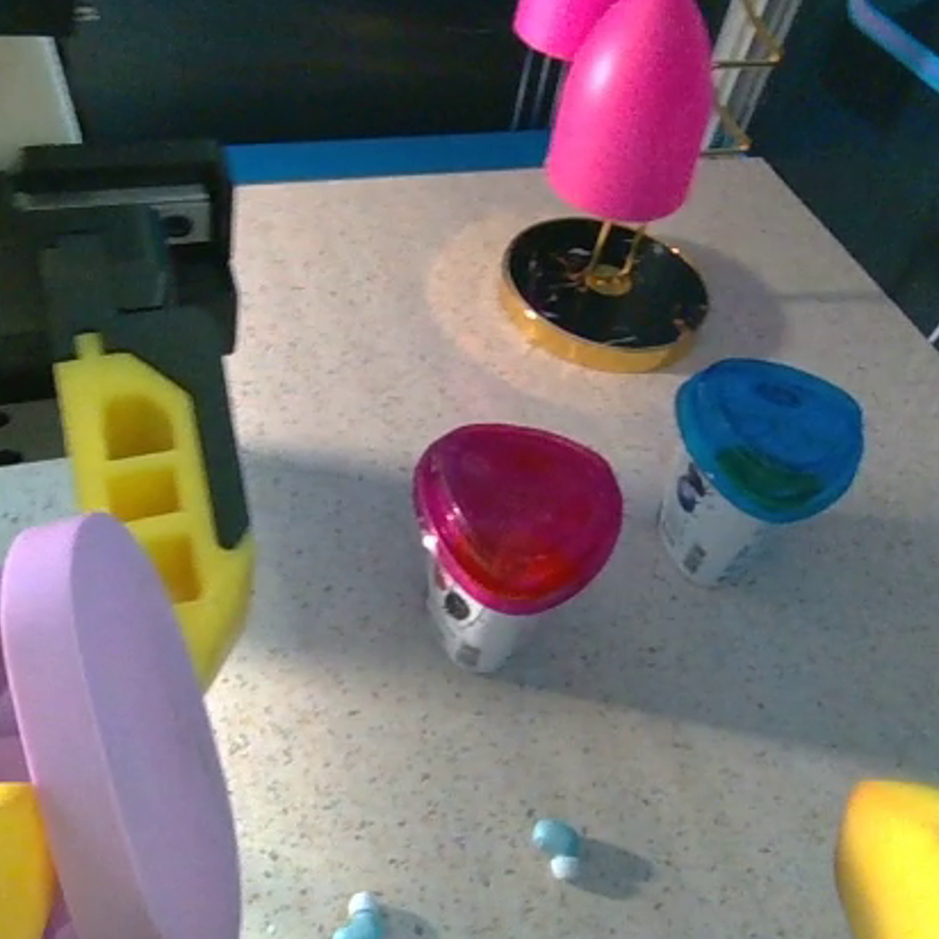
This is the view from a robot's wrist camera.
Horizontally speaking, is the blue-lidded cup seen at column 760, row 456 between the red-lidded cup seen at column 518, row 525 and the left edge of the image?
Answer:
No
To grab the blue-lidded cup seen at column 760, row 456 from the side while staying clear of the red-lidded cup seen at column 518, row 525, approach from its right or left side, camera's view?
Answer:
Right
